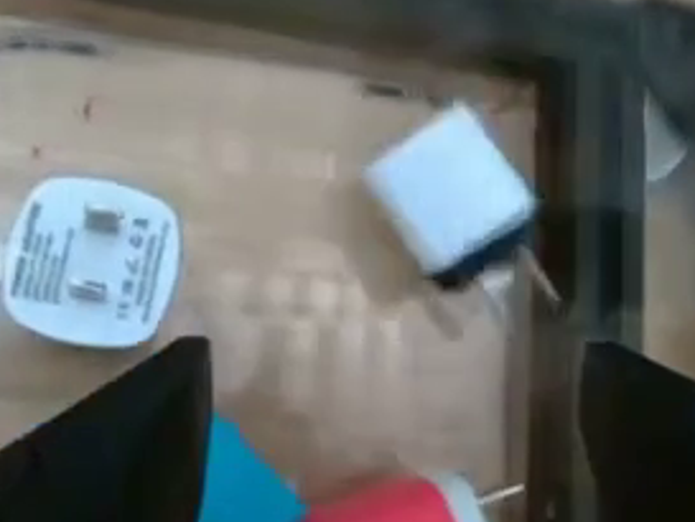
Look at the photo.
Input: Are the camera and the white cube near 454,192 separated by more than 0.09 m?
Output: Yep.
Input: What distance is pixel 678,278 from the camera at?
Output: I'd estimate 0.23 m.
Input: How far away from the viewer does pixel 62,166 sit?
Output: 0.18 m or so.
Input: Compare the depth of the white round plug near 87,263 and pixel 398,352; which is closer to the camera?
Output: The white round plug near 87,263, it seems.
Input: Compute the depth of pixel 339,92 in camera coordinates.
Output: About 0.21 m.
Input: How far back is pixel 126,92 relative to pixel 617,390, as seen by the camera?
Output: 0.09 m.
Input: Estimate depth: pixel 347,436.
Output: Somewhere near 0.20 m.
